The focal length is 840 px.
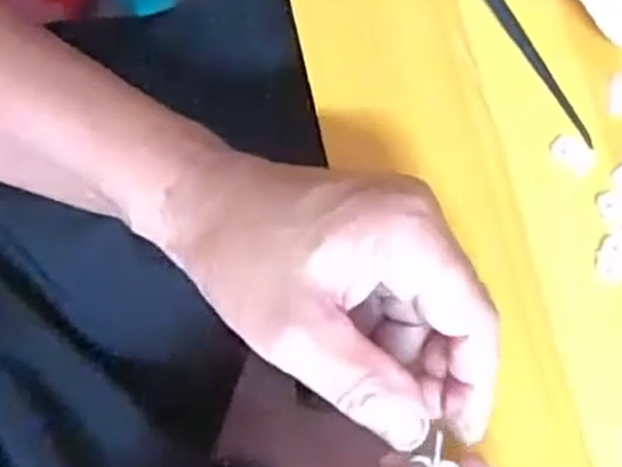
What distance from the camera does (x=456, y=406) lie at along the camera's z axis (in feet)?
0.975

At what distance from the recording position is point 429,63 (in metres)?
0.373

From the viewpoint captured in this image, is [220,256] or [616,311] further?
[616,311]

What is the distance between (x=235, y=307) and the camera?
0.285 meters

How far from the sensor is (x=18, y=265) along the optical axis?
1.408 feet

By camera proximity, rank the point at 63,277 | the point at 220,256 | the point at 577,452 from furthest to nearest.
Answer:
the point at 63,277 > the point at 577,452 > the point at 220,256

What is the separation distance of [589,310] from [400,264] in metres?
0.110

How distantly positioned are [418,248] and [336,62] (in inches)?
5.29

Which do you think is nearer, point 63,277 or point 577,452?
point 577,452

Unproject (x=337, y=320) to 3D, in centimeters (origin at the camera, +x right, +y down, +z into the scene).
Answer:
(1.0, 2.8, 28.1)

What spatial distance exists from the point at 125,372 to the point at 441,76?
0.216 m

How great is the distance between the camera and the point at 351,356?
0.281 meters

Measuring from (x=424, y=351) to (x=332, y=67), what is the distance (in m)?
0.140

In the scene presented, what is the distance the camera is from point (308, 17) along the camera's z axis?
38.4 cm

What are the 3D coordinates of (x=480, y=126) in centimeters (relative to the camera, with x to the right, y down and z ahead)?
(7.6, -4.8, 36.6)

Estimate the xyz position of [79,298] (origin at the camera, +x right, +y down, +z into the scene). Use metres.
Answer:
(-0.113, 0.031, 0.440)

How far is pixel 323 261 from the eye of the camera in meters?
0.281

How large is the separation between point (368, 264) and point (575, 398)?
12.5 centimetres

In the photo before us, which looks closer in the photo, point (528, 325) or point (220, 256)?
point (220, 256)

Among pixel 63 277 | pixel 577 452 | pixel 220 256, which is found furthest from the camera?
pixel 63 277

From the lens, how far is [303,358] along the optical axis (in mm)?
283

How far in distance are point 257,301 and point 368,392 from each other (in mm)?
47

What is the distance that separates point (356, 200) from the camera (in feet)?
0.930
